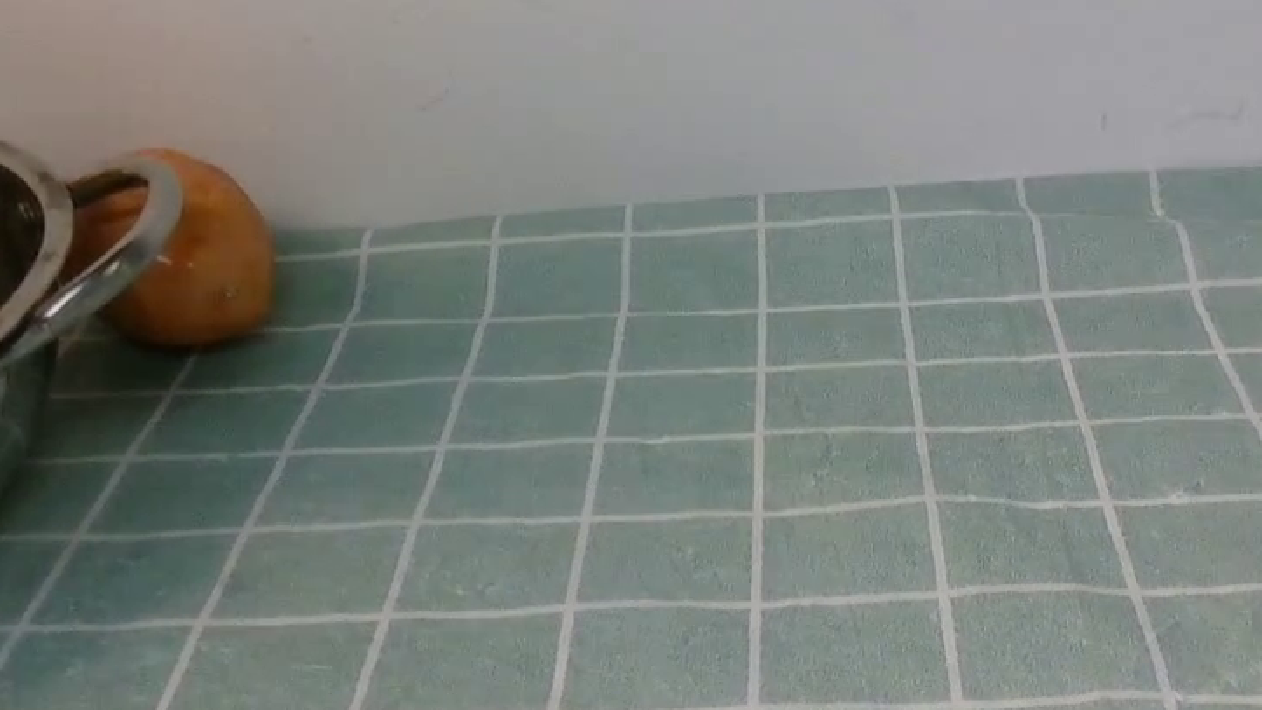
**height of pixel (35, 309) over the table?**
2.8 inches

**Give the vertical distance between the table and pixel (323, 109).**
2.0 inches

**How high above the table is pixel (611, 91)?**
2.0 inches

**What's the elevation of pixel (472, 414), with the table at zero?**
0.0 inches

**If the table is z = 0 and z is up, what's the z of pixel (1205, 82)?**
1.5 inches

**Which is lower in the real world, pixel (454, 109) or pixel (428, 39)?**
Pixel (454, 109)

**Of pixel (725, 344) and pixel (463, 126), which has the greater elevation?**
Pixel (463, 126)

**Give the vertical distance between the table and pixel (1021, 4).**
2.9 inches

